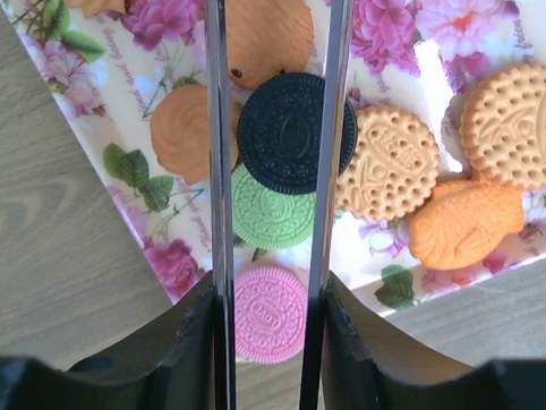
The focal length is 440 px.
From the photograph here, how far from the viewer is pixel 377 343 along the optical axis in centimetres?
8.5

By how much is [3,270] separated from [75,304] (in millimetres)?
39

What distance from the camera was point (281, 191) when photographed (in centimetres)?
17.5

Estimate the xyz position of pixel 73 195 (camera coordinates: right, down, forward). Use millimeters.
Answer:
(-95, -4, 209)

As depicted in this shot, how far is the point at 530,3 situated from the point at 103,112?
17.8cm

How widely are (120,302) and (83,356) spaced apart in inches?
1.64

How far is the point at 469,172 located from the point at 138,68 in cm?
14.7

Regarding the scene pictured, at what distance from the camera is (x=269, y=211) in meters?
0.194

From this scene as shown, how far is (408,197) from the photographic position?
18.4cm

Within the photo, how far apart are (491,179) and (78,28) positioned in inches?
6.98

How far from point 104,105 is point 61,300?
0.342ft

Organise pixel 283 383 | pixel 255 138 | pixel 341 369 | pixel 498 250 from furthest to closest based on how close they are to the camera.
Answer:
pixel 283 383 > pixel 498 250 > pixel 255 138 > pixel 341 369

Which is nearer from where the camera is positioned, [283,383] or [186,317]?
[186,317]

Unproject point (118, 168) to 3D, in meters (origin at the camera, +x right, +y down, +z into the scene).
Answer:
(-0.067, -0.016, 0.194)

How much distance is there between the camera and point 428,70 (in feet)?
0.591

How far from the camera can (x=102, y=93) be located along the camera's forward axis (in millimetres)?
192

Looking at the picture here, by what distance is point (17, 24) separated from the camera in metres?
0.173

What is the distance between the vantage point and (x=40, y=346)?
235 millimetres

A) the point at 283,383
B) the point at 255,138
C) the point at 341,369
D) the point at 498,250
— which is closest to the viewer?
the point at 341,369

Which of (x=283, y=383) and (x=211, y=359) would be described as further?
(x=283, y=383)

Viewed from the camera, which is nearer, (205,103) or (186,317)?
(186,317)

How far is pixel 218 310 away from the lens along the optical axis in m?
0.119

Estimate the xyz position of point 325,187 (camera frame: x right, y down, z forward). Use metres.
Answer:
(0.014, -0.005, 0.121)
